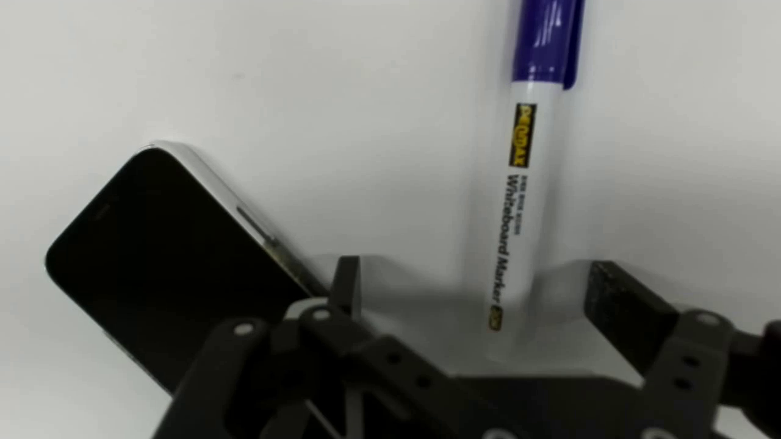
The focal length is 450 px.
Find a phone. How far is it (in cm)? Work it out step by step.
Pixel: (177, 262)
Edges: (113, 340), (246, 206)
Size in pixels = √((246 - 113)² + (340 - 206)²) = 189 px
Real size ≈ 7.3 cm
Distance from the camera = focal length · real size / size in pixels = 450 · 7.3 / 189 = 17.4 cm
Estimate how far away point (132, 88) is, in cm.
15.7
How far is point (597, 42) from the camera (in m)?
0.142
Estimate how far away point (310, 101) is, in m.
0.153
